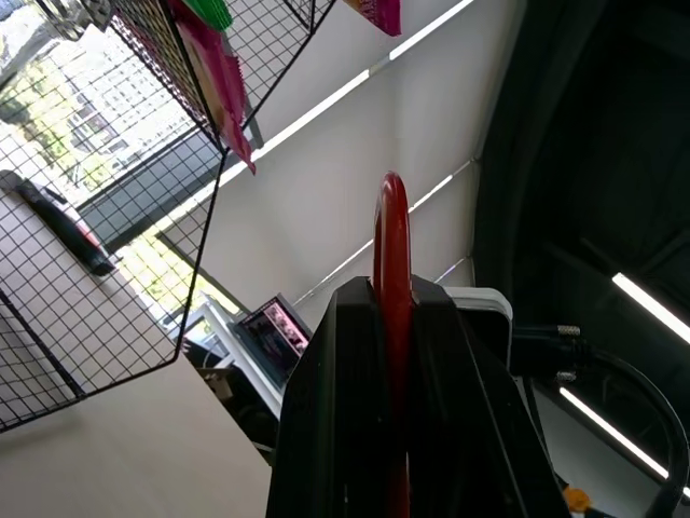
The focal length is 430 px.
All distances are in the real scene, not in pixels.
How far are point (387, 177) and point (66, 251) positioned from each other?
55.2 centimetres

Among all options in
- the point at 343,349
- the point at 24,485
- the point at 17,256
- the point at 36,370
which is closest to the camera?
the point at 343,349

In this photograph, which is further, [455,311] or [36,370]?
[36,370]

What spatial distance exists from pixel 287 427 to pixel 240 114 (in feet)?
0.733

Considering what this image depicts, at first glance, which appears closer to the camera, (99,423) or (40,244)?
(99,423)

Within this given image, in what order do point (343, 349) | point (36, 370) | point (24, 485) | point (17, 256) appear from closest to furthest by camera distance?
point (343, 349) < point (24, 485) < point (36, 370) < point (17, 256)

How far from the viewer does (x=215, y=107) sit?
10.08 inches

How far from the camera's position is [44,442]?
245 mm

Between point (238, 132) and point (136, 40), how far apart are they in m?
0.098

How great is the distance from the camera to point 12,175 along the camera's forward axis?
1.752 ft

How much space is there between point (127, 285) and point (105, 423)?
0.388 metres

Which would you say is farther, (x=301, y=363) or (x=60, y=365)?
(x=60, y=365)

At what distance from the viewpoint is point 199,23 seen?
0.630ft

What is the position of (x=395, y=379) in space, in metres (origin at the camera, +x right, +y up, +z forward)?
(0.008, -0.021, 0.072)

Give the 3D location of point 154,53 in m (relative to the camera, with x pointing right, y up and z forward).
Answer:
(-0.120, 0.128, 0.262)

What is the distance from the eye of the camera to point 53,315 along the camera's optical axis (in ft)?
1.170

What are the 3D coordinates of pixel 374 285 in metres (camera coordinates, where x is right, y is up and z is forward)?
(0.005, -0.005, 0.084)

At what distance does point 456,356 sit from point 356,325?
0.017 metres

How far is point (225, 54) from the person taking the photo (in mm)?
202

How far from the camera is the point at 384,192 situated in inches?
3.72

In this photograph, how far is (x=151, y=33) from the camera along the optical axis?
237 millimetres

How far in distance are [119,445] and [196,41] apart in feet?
0.920

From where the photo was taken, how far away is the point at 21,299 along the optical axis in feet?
1.085
